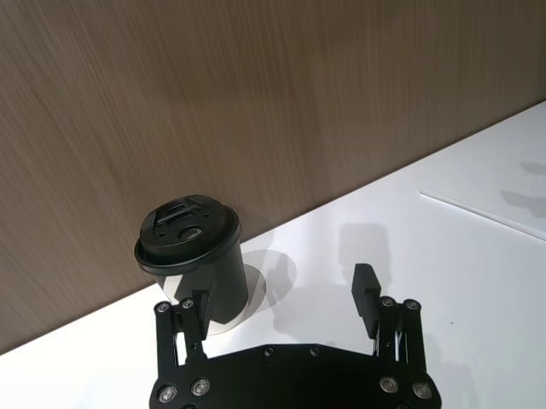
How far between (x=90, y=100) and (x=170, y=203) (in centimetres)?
11.3

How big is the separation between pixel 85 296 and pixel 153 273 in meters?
0.158

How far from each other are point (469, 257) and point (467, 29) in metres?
0.332

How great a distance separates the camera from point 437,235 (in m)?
0.356

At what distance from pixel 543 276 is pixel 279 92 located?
0.303 meters

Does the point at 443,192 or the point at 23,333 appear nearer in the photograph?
the point at 23,333

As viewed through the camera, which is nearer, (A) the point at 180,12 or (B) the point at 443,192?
(A) the point at 180,12

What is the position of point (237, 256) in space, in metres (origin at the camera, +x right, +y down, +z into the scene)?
(-0.029, 0.042, 0.280)

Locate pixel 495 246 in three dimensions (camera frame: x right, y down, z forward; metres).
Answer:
(0.218, 0.040, 0.325)

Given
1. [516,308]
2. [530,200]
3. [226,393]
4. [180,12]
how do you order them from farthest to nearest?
1. [530,200]
2. [180,12]
3. [516,308]
4. [226,393]

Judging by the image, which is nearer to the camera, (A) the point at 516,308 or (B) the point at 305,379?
(B) the point at 305,379

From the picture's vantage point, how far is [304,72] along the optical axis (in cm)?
37.3

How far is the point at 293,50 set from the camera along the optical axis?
0.357 metres

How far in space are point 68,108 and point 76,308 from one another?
0.208 metres

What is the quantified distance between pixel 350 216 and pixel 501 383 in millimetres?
231

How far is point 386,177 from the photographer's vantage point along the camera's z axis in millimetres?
482

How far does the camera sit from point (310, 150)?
41.6 centimetres

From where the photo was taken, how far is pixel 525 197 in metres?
0.384

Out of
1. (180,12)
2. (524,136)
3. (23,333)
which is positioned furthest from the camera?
(524,136)

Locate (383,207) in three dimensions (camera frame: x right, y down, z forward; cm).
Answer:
(13.9, 0.2, 41.9)

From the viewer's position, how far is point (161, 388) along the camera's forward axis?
11.2 centimetres

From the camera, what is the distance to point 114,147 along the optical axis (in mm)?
314

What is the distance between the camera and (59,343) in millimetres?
330
